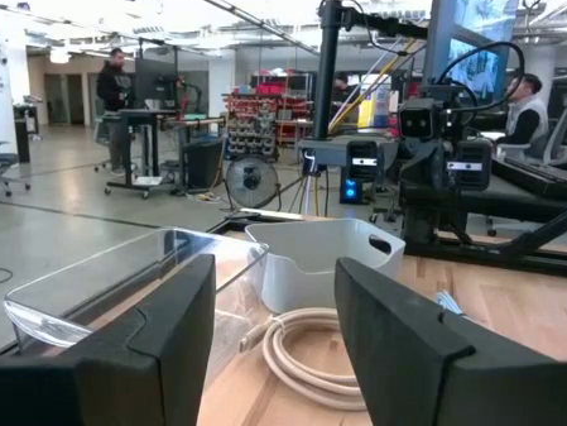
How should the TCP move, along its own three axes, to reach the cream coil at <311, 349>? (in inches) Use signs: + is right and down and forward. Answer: 2.6, 9.3, 10.0
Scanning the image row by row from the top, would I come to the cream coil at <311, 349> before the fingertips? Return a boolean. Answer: false
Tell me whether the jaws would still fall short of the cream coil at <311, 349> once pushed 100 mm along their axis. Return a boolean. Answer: true
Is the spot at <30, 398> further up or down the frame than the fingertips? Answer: down
